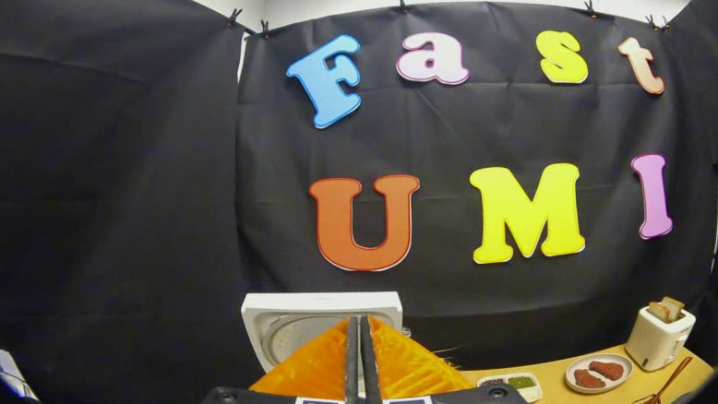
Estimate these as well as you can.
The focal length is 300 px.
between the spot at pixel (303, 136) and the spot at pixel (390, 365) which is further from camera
spot at pixel (303, 136)
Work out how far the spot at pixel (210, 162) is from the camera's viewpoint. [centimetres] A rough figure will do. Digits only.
78
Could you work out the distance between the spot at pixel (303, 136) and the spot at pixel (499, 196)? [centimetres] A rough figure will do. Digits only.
60
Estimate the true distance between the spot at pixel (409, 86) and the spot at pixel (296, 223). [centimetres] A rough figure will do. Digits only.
56
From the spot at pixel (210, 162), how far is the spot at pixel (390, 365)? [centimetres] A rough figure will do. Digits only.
84
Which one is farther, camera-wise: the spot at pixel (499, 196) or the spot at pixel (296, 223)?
spot at pixel (296, 223)
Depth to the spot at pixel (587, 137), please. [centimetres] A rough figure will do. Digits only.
63
